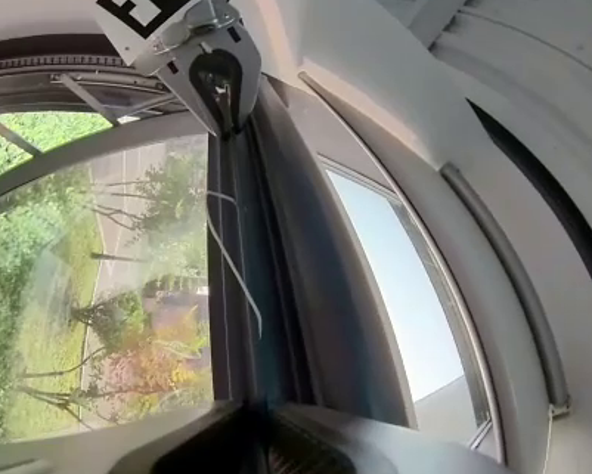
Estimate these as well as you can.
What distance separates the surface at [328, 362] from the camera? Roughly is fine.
Roughly 109 mm.
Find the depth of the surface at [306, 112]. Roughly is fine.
507 mm or so.
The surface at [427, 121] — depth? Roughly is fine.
It's roughly 583 mm from the lens.
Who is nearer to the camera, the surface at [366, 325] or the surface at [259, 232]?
The closer one is the surface at [366, 325].
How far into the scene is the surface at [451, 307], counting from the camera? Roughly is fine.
Somewhere near 575 mm.
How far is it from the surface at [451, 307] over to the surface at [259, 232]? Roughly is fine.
Around 661 mm, point to point.
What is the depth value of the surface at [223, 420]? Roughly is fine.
The depth is 68 mm.
